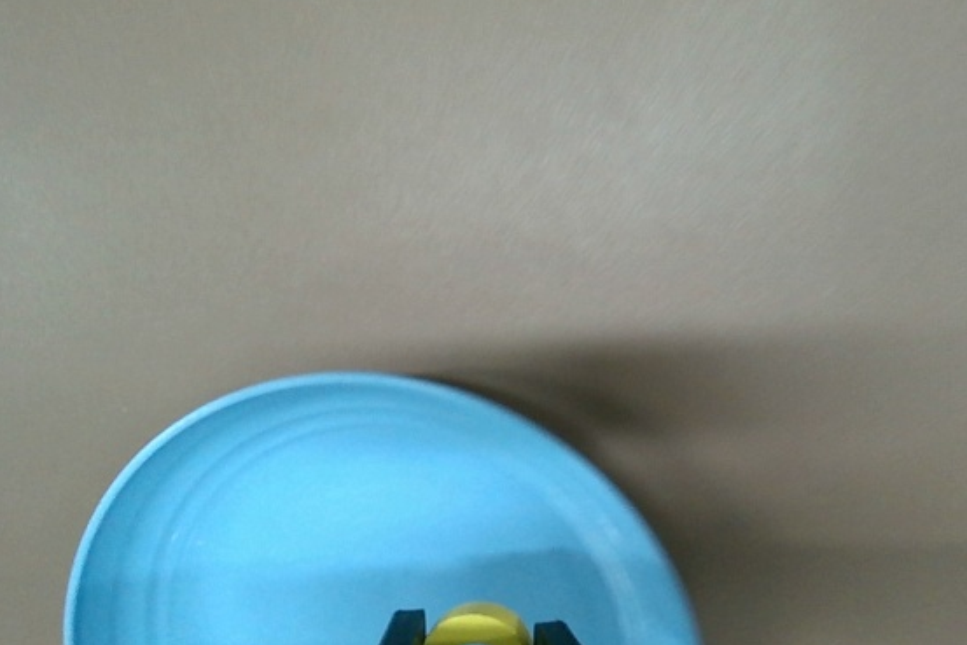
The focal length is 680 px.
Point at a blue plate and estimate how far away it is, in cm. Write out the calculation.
Location: (313, 504)
Edges: (71, 579), (650, 532)
Size in the image = sqrt((650 - 71)**2 + (579 - 532)**2) = 581 px
Physical size ~ 17.5 cm
Distance = focal length * physical size / size in the image = 680 * 17.5 / 581 = 20.5 cm
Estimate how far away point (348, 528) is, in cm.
21.3
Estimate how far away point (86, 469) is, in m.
0.227
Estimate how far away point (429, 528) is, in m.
0.210
